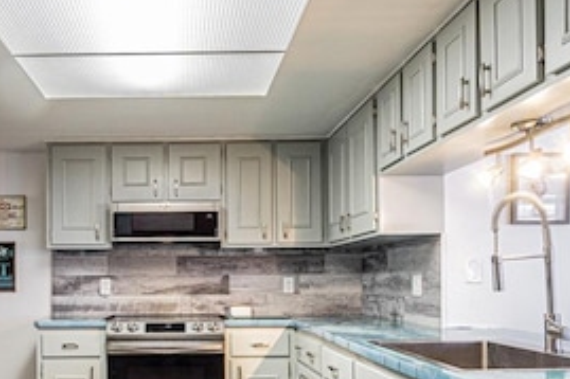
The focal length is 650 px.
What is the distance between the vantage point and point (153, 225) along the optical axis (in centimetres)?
431

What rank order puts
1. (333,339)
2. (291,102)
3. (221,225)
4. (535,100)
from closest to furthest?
1. (535,100)
2. (333,339)
3. (291,102)
4. (221,225)

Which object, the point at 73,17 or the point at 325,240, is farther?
the point at 325,240

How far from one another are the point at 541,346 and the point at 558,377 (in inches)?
33.2

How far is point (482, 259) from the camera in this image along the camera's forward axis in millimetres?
3376

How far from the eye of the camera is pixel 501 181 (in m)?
3.21

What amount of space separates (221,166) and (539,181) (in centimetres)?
213

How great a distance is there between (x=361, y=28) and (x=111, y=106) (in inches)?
59.9

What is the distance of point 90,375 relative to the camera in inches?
153

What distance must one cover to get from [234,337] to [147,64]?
188cm

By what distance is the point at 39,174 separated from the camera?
4.57 m

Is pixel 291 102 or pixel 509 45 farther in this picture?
pixel 291 102

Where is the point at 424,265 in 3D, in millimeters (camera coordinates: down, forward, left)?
(432, 3672, -728)

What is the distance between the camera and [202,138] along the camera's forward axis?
4.44 metres

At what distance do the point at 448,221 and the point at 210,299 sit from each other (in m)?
1.86

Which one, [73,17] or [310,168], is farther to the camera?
[310,168]

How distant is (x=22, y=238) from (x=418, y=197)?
9.12ft

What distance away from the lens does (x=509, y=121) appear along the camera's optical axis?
2353 mm

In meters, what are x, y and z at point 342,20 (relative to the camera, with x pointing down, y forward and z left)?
(-0.60, 2.58, -0.18)

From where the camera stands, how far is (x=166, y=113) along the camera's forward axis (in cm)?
376

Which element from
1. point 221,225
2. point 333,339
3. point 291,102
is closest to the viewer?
point 333,339

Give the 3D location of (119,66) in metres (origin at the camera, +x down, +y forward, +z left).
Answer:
(-0.54, 2.91, 0.75)

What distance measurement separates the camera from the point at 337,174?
425 centimetres
